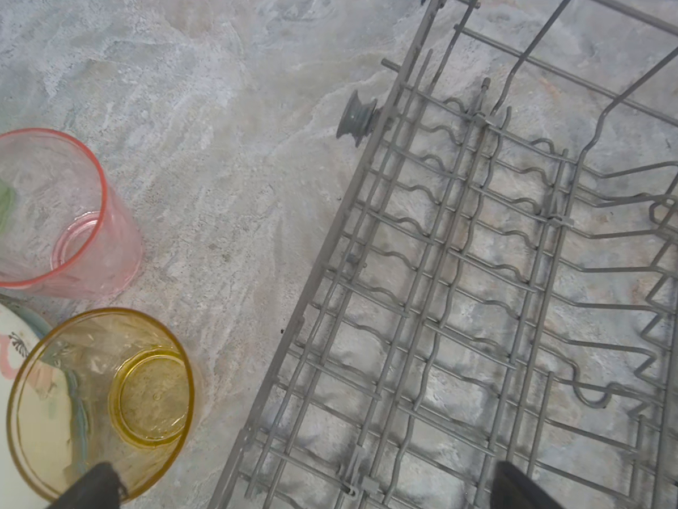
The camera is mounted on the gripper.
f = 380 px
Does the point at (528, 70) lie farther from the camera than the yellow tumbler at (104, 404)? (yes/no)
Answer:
yes
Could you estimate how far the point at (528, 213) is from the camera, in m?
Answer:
0.325
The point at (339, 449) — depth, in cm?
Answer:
25.9
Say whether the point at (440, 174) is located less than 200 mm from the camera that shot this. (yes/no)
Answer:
no
